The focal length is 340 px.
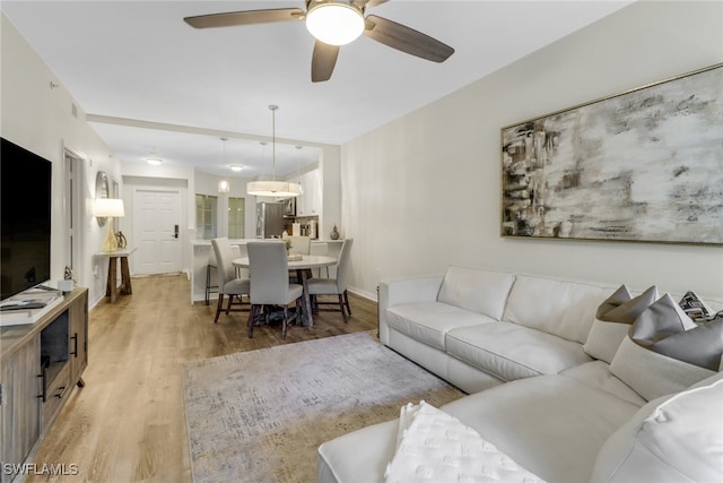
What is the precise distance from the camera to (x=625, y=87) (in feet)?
7.18

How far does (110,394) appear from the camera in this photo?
2250 millimetres

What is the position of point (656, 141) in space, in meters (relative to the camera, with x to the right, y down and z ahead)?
(1.77, -0.60, 2.01)

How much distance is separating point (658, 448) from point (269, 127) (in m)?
4.93

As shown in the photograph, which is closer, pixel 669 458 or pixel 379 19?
pixel 669 458

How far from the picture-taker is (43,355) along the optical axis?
2.01 m

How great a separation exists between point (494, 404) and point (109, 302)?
5405 mm

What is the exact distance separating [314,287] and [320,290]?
7 cm

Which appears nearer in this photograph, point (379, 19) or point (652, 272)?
point (379, 19)

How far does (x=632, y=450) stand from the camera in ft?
2.23

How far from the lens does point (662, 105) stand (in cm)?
199

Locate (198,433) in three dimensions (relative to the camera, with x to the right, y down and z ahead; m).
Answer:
(-0.88, 1.04, 1.82)

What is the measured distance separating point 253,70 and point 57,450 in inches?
116

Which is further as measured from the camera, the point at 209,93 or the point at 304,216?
the point at 304,216

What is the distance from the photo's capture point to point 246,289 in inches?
149

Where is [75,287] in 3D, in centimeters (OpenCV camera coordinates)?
(-207, 33, 243)

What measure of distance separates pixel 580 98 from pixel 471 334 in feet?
6.10

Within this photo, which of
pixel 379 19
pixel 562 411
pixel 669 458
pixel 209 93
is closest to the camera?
pixel 669 458

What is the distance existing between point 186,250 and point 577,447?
8099mm

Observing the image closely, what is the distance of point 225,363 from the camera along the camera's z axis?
8.94ft

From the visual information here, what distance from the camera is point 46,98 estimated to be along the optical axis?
2.92 meters

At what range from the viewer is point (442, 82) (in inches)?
129

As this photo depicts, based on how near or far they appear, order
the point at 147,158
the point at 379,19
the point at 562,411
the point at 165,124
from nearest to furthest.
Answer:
1. the point at 562,411
2. the point at 379,19
3. the point at 165,124
4. the point at 147,158
